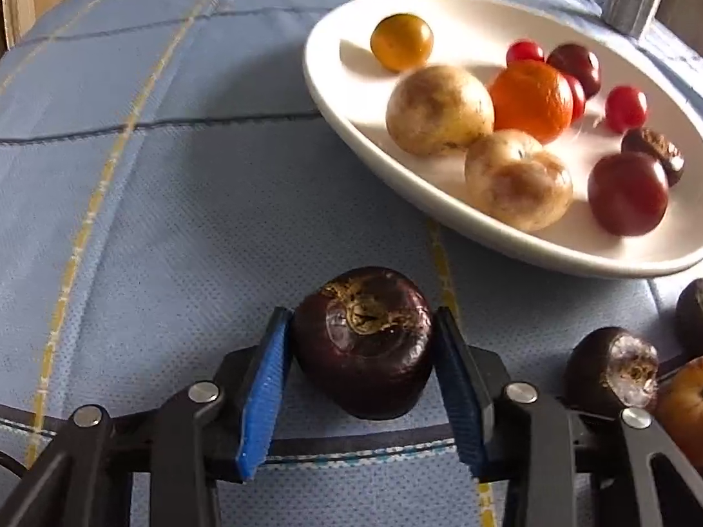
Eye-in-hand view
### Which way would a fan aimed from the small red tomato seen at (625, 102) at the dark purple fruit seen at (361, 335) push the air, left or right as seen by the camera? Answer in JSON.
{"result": "left"}

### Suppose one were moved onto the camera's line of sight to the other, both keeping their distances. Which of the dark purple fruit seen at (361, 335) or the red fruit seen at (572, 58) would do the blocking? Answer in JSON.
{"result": "the dark purple fruit"}

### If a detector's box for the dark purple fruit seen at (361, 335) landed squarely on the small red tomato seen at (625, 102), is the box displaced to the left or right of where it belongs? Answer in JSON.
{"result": "right"}

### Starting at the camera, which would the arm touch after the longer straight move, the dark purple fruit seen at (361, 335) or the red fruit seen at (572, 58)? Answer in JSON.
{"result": "the red fruit"}

